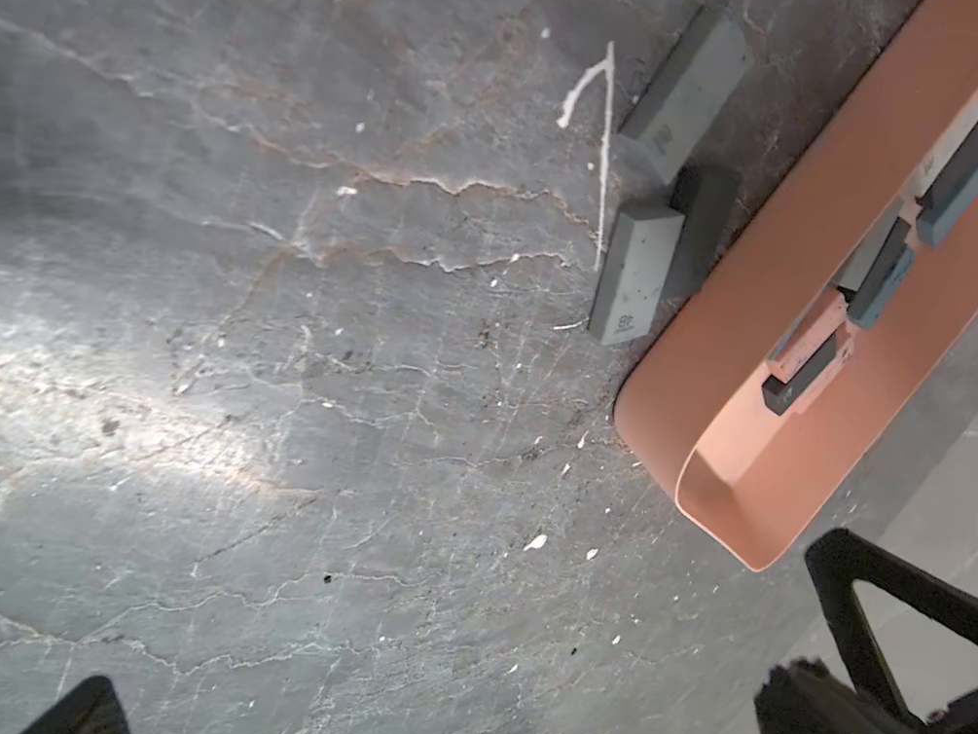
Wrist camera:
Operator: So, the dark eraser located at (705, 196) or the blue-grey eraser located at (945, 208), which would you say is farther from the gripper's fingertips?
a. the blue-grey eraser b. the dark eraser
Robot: a.
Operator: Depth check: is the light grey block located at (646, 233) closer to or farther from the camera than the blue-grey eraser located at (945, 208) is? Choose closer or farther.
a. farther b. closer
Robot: b.
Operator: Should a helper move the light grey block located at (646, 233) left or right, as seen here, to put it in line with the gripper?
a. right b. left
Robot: b.
